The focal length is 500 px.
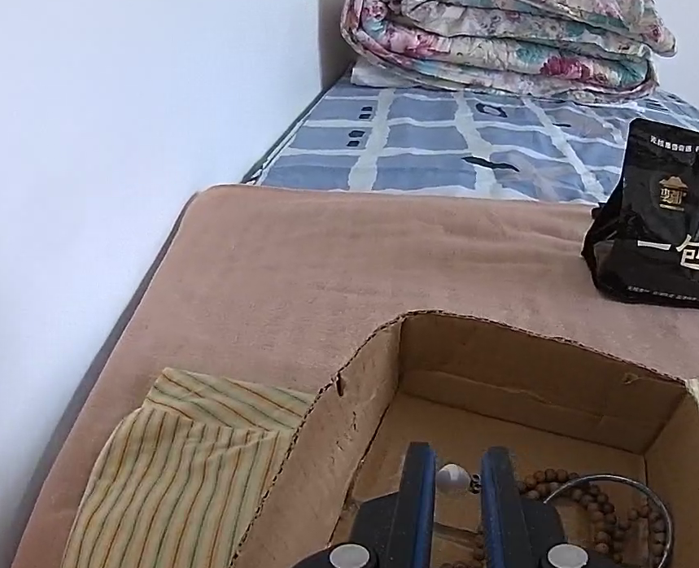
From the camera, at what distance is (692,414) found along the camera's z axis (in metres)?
0.197

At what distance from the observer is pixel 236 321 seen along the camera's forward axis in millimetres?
366

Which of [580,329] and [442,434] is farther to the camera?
[580,329]

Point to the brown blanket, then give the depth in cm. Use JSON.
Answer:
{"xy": [370, 276], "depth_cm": 41.1}

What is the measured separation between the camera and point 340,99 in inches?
38.54

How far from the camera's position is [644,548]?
185 mm

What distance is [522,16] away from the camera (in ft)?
3.028

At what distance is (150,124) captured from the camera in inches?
16.34

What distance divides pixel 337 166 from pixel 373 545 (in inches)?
23.74

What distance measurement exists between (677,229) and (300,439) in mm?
330

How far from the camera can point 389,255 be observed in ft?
1.426

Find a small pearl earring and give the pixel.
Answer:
(453, 477)

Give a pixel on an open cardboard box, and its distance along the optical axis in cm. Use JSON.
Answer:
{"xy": [683, 463], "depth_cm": 19.0}

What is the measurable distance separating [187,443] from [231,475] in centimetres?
3.6

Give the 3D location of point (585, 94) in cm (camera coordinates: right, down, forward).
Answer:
(51.0, -44.4, 99.2)

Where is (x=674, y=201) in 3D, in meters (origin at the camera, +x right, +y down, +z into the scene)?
(0.252, -0.072, 0.333)

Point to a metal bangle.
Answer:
(655, 512)

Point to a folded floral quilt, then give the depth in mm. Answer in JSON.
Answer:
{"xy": [500, 28], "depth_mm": 945}

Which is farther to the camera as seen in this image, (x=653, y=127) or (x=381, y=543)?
(x=653, y=127)

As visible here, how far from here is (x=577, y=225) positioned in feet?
1.546

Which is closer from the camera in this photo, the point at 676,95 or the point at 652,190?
the point at 652,190

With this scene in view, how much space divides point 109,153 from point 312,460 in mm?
294
